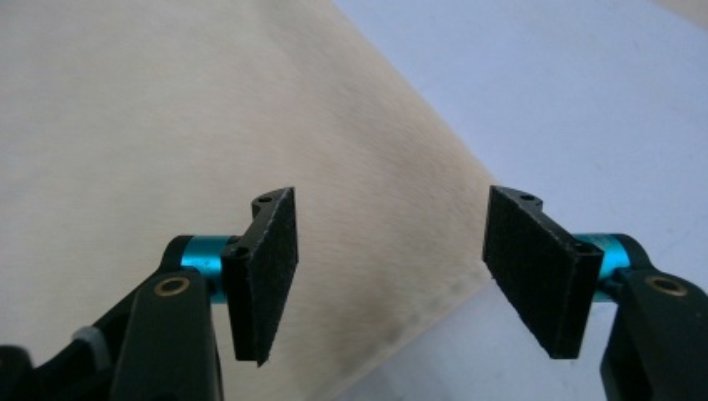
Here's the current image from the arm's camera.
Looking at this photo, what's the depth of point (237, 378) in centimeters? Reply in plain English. I'd estimate 13.4cm.
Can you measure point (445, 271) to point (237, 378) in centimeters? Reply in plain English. Somewhere around 9.3cm.
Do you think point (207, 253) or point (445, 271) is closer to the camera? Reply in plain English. Point (207, 253) is closer to the camera.
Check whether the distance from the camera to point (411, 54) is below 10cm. no
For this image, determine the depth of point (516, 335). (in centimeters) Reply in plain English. Close to 14.6cm.
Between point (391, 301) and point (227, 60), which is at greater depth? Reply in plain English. point (227, 60)
